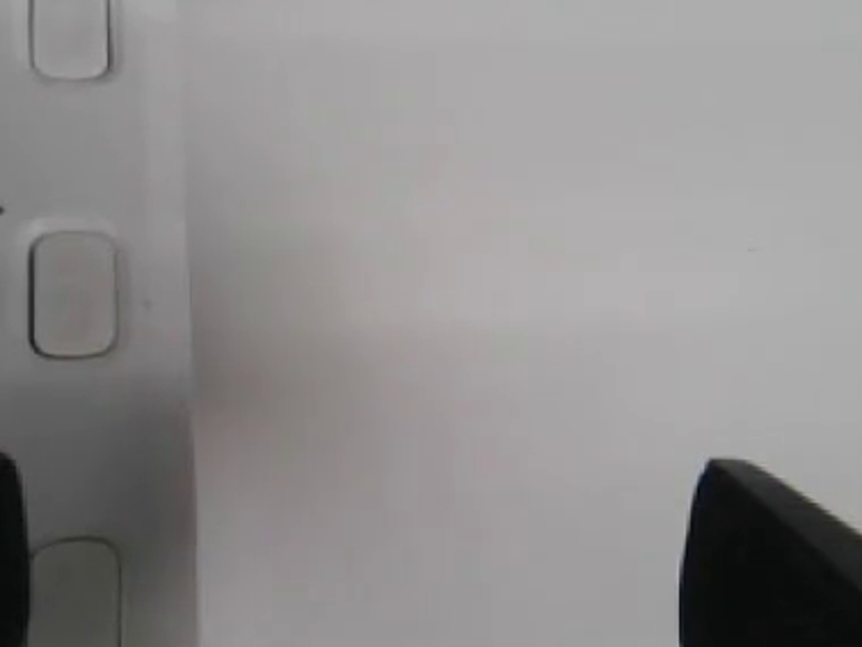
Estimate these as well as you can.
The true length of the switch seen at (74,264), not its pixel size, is 18 millimetres.
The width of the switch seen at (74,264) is 11 millimetres.
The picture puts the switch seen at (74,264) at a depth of 155 millimetres.
